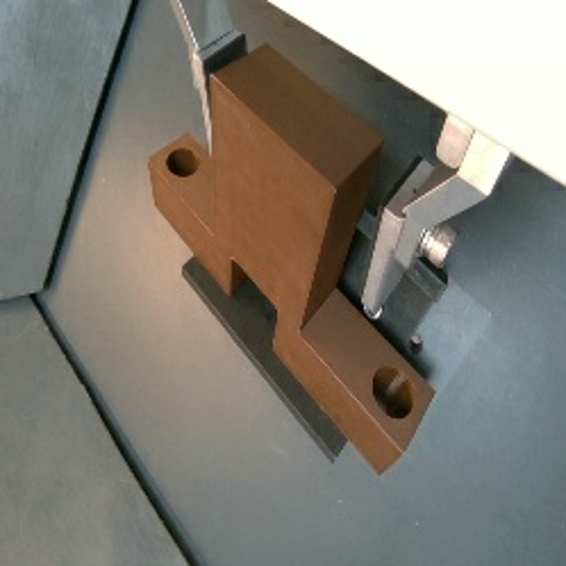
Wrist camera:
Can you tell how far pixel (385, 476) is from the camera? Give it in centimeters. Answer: 20.4 cm
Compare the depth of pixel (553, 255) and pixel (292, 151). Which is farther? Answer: pixel (553, 255)
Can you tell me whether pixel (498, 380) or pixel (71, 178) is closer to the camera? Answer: pixel (498, 380)
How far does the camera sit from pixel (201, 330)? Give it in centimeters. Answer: 25.6 cm
